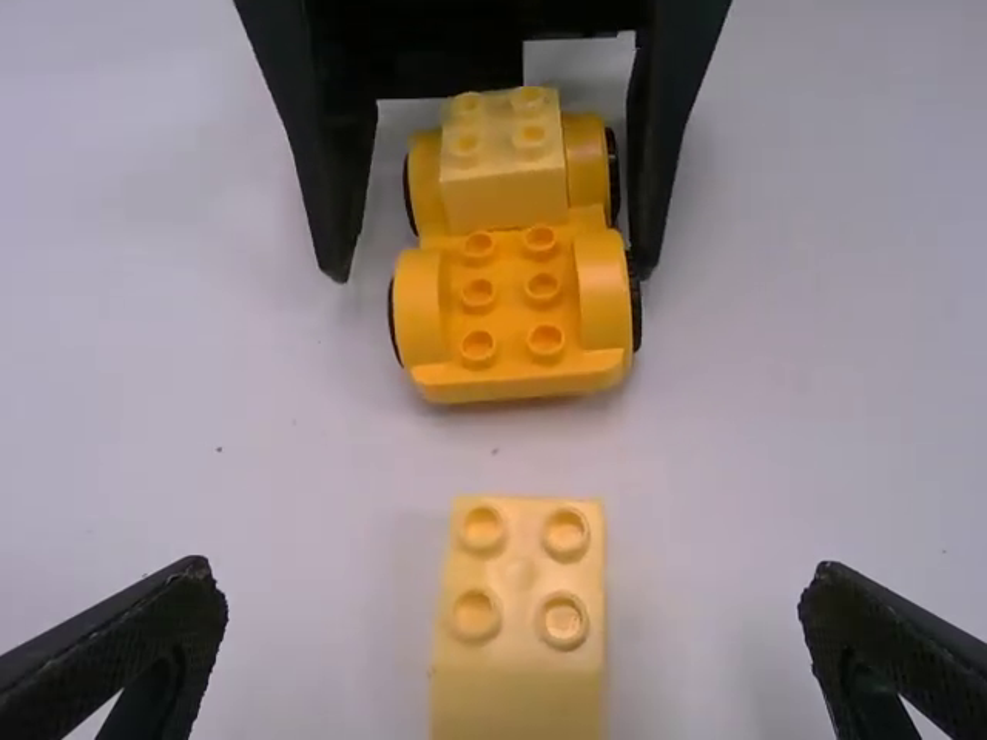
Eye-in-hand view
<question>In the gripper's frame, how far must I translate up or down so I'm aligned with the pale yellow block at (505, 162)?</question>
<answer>up: 2.1 in</answer>
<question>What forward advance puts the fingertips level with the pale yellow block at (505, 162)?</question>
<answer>roughly 3.5 in</answer>
